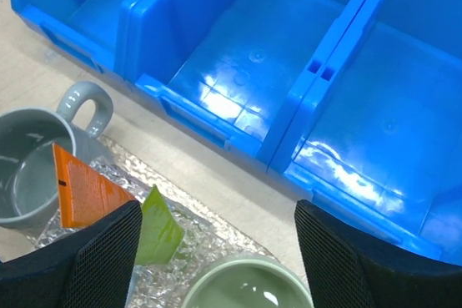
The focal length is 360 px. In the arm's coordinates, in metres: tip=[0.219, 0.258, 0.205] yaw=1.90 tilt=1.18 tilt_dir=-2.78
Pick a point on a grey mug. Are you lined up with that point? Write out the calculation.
Grey mug: pixel (5, 179)
Spot straight below the gripper: (234, 250)
Offset right in the picture ≈ -0.203 m
Offset up in the picture ≈ 0.059 m
Picture right, in the arm's axes = (cos(yaw), sin(yaw)) = (cos(1.90), sin(1.90)) = (-0.323, 0.946)
Picture up, in the arm's axes = (-sin(yaw), cos(yaw)) = (-0.946, -0.323)
Move = offset right × picture right + offset up × picture up = -0.203 × (-0.323, 0.946) + 0.059 × (-0.946, -0.323) = (0.010, -0.211) m
Goal = tip + move = (0.219, 0.258) + (0.010, -0.211) = (0.229, 0.047) m
Length of the move = √(0.010² + (-0.211)²) = 0.211 m
Lined up (within 0.02 m)? 0.211 ≥ 0.02, so no
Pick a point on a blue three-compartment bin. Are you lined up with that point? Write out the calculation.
Blue three-compartment bin: pixel (351, 48)
Spot straight below the gripper: (234, 250)
Offset right in the picture ≈ 0.092 m
Offset up in the picture ≈ 0.128 m
Picture right, in the arm's axes = (cos(yaw), sin(yaw)) = (cos(1.90), sin(1.90)) = (-0.323, 0.946)
Picture up, in the arm's axes = (-sin(yaw), cos(yaw)) = (-0.946, -0.323)
Move = offset right × picture right + offset up × picture up = 0.092 × (-0.323, 0.946) + 0.128 × (-0.946, -0.323) = (-0.151, 0.046) m
Goal = tip + move = (0.219, 0.258) + (-0.151, 0.046) = (0.068, 0.304) m
Length of the move = √((-0.151)² + 0.046²) = 0.158 m
Lined up (within 0.02 m)? 0.158 ≥ 0.02, so no
